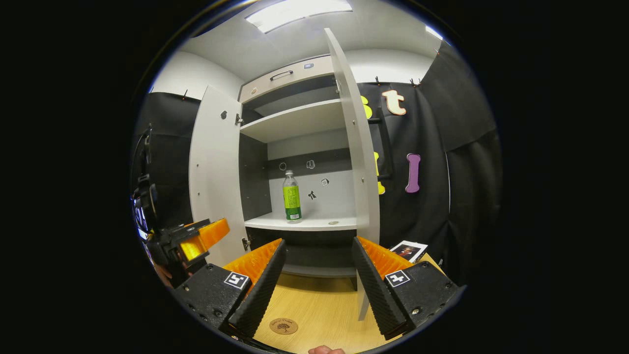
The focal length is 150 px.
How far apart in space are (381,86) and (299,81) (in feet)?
2.504

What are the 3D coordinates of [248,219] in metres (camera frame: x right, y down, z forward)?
(-0.315, 0.165, 0.641)

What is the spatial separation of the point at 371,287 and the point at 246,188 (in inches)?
26.94

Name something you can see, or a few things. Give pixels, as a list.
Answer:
- tabletop (319, 307)

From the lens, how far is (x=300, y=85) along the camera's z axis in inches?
18.76

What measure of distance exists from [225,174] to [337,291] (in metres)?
0.684

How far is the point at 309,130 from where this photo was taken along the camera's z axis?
0.672 meters

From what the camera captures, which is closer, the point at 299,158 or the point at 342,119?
the point at 342,119

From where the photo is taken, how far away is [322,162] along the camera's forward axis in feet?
2.386

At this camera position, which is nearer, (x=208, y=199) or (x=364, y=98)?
(x=208, y=199)

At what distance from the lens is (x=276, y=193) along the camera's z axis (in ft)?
2.706

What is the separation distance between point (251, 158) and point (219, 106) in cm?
36.4

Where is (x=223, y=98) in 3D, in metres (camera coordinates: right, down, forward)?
(-0.435, -0.489, 0.449)

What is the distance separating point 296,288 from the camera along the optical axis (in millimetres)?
452

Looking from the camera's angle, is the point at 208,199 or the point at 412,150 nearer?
the point at 208,199

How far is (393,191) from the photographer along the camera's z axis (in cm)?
85.2

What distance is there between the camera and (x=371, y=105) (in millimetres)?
819

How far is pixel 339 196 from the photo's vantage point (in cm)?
71.1
